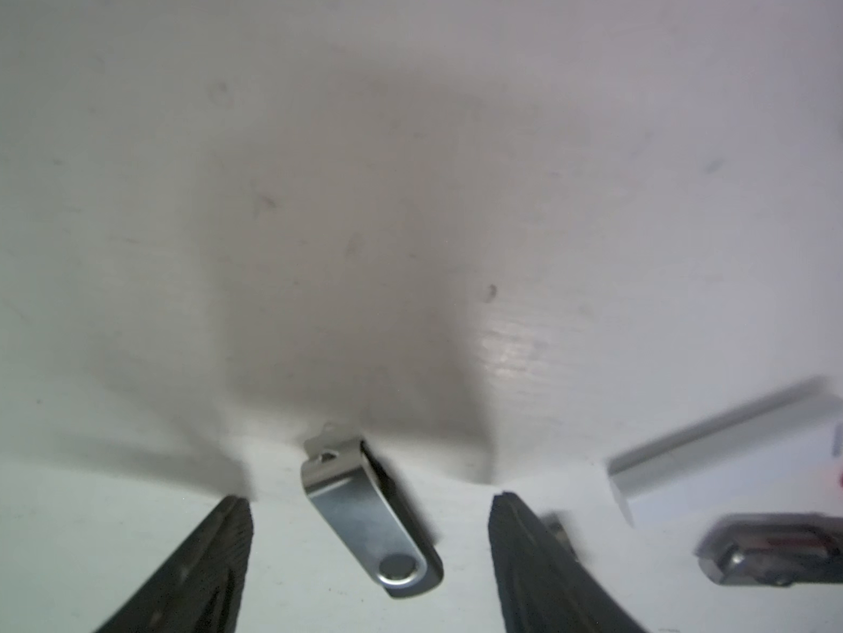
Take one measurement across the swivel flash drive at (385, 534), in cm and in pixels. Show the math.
Physical size ≈ 5.6 cm
Edges: (313, 439), (428, 591)
Apparent size = √((428 - 313)² + (591 - 439)²) = 191 px
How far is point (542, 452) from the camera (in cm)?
9.9
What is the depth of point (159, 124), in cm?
6.1
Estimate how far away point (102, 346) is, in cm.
7.9
